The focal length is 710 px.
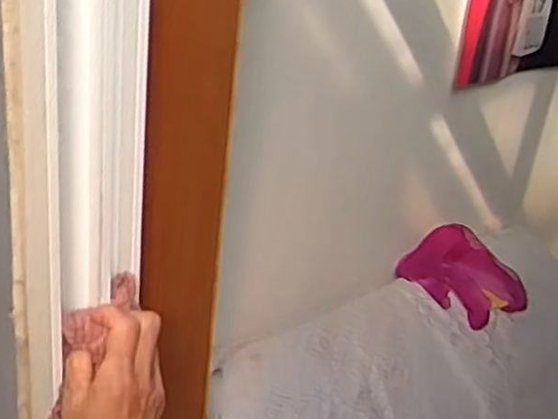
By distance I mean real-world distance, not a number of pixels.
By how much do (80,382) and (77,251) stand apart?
9.9cm

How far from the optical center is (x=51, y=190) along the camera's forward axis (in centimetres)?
48.4

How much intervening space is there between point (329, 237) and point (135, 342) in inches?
25.86

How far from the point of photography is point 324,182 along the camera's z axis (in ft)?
3.798

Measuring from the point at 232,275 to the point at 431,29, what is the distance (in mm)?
527

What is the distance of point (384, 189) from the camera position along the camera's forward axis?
4.176 feet

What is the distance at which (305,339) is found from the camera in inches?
43.25

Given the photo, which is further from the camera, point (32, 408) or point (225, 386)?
point (225, 386)

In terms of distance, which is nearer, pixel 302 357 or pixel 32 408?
pixel 32 408

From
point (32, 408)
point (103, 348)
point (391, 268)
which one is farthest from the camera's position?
point (391, 268)

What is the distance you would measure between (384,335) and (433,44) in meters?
0.494

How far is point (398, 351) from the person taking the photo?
1.188 metres

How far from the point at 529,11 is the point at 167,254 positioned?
955 mm

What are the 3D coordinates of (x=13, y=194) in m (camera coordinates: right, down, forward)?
(-0.195, -0.011, 0.513)

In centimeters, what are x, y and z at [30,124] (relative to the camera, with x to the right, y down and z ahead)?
(-17.0, -5.8, 47.6)

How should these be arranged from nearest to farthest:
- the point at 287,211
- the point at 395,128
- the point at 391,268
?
1. the point at 287,211
2. the point at 395,128
3. the point at 391,268

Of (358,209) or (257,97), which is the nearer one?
(257,97)

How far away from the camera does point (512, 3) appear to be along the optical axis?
124.6 cm

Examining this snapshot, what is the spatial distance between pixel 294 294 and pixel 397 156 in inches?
13.40

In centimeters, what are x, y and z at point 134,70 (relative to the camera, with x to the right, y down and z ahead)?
(-10.2, -9.8, 49.2)

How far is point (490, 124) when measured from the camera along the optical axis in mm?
1501

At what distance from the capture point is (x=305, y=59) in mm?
946

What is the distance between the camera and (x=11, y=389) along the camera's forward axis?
58.7 centimetres
